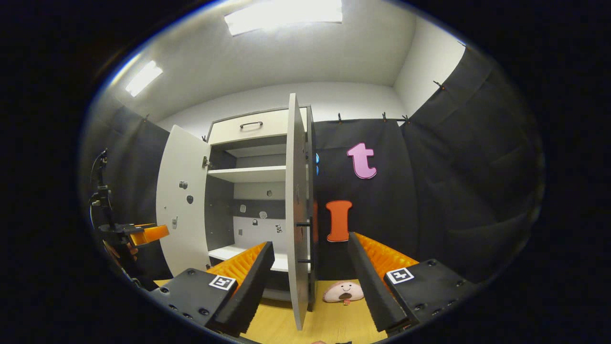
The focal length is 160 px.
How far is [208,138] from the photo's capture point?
1.889 ft

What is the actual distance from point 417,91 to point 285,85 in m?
1.71

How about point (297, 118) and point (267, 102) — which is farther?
point (267, 102)

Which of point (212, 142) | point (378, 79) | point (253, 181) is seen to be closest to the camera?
point (212, 142)

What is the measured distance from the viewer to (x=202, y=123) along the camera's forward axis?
1747 millimetres

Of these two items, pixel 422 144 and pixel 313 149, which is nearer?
pixel 313 149

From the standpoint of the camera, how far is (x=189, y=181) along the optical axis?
446mm

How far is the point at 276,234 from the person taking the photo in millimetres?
655

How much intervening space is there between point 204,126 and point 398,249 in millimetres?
2566

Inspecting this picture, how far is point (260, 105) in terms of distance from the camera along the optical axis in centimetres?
169.8

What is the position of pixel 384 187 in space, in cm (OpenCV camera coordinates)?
(44.1, 7.7, 79.1)

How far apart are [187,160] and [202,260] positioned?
442 mm

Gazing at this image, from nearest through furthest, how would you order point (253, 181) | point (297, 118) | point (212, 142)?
point (297, 118)
point (212, 142)
point (253, 181)

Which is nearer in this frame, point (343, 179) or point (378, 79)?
point (343, 179)

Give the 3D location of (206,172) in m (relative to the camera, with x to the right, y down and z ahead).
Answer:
(-0.408, -0.013, 0.537)

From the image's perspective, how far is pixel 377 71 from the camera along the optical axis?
1438 mm

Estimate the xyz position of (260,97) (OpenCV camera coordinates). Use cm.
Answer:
(-62.1, -119.4, 176.8)

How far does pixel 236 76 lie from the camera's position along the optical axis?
1.56 m

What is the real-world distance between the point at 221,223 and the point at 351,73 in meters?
2.29

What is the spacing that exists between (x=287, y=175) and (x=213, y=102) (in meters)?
2.57

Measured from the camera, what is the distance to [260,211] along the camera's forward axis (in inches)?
27.23

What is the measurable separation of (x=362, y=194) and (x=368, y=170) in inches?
6.32

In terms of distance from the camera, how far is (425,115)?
0.69 metres
